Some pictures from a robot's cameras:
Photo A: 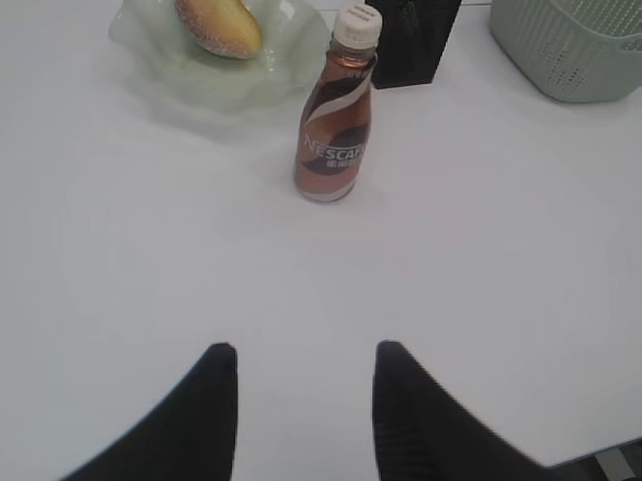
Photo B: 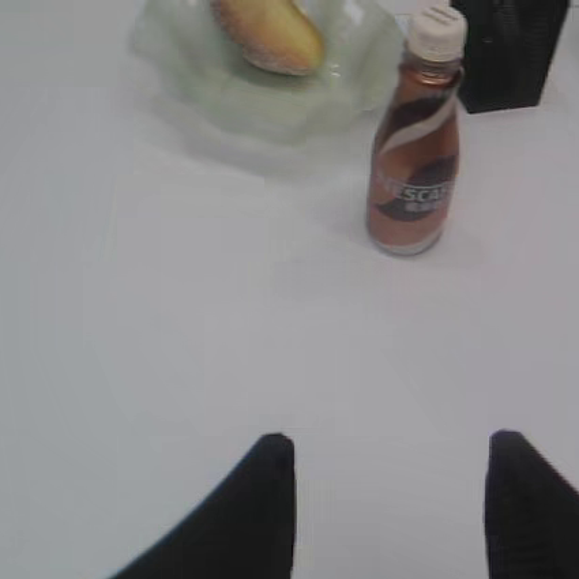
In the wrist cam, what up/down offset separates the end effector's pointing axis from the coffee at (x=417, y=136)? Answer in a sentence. That's 2 cm up, gripper frame.
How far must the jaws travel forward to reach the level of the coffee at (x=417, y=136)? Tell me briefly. 31 cm from the fingertips.
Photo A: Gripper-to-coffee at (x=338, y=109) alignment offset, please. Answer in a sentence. Shift 3 cm right and 2 cm up.
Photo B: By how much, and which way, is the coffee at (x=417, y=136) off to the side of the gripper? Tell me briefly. Should be 2 cm right.
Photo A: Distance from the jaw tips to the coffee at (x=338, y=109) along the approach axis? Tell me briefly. Close to 31 cm.
